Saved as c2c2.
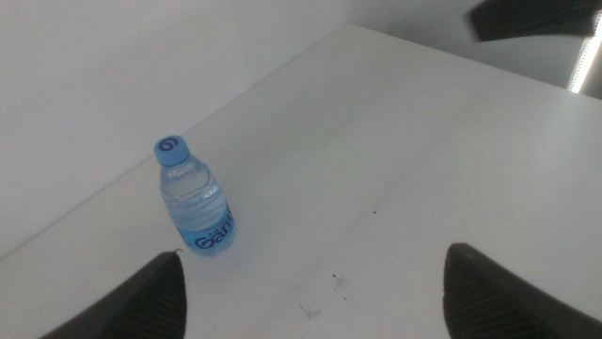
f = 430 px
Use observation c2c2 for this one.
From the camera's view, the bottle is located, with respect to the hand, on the left.
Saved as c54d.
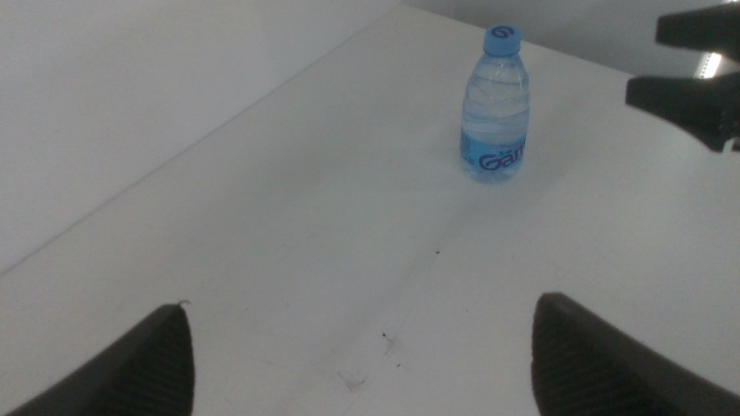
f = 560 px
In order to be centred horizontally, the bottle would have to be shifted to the left.
